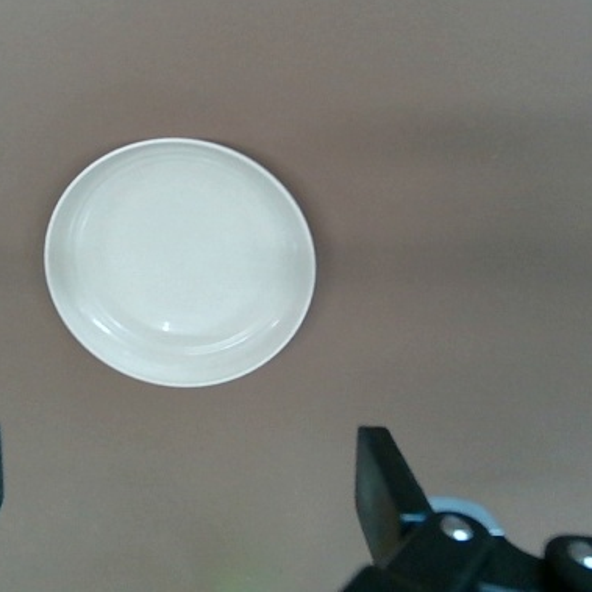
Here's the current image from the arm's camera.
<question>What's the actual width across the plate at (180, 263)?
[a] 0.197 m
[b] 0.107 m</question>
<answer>a</answer>
